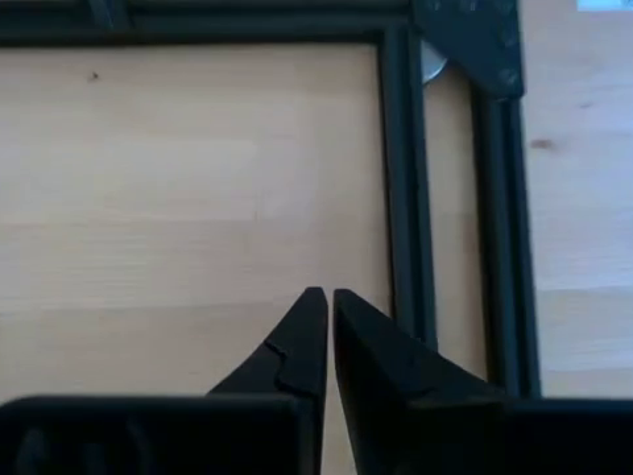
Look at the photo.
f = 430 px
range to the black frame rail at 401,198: 23.4 cm
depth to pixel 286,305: 24.0 cm
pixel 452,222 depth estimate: 25.3 cm
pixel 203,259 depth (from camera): 23.6 cm
